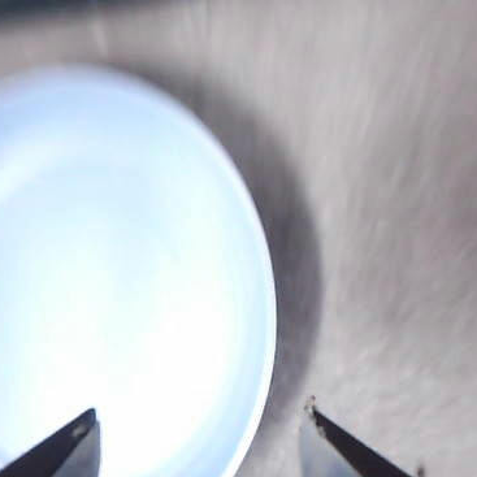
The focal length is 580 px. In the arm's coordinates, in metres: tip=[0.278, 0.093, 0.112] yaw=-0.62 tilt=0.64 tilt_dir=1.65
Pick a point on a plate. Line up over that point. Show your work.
Plate: at (70, 263)
Where the gripper would land: (321, 419)
Offset right in the picture ≈ -0.111 m
Offset up in the picture ≈ 0.064 m
Picture right, in the arm's axes = (cos(yaw), sin(yaw)) = (cos(-0.62), sin(-0.62)) = (0.814, -0.581)
Picture up, in the arm's axes = (-sin(yaw), cos(yaw)) = (0.581, 0.814)
Move = offset right × picture right + offset up × picture up = -0.111 × (0.814, -0.581) + 0.064 × (0.581, 0.814) = (-0.053, 0.117) m
Goal = tip + move = (0.278, 0.093) + (-0.053, 0.117) = (0.225, 0.210) m
Length of the move = √((-0.053)² + 0.117²) = 0.128 m
Lined up already (within 0.02 m)? 0.128 ≥ 0.02, so no
